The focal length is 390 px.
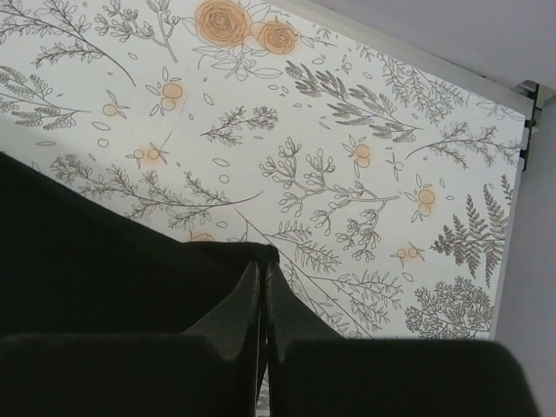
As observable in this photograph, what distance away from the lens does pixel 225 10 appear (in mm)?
280

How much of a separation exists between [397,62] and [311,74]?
0.073 meters

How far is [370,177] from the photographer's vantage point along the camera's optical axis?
0.907 feet

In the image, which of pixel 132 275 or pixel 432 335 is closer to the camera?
pixel 132 275

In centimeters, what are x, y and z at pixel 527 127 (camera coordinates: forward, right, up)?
(33.7, 21.5, 7.0)

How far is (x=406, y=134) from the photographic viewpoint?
29.1cm

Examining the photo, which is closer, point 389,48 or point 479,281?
point 479,281

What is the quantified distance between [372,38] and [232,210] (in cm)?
18.0

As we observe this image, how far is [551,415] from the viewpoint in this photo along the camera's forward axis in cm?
24.0

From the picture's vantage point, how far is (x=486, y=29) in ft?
0.985

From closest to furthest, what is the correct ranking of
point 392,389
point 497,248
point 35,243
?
point 392,389
point 35,243
point 497,248

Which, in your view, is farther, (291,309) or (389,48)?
(389,48)

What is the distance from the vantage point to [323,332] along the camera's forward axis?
0.082 m

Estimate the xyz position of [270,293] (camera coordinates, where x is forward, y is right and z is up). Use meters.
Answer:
(0.108, -0.002, -0.024)

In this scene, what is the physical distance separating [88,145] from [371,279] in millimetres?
203

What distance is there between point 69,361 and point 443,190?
29.3 centimetres

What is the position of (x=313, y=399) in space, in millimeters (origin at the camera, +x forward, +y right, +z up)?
(30, 3, -15)

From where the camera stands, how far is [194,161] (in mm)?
250

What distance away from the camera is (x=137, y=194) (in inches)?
9.35

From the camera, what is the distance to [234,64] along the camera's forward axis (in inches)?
10.71

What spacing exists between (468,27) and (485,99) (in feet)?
0.185

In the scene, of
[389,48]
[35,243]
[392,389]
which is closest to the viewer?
[392,389]
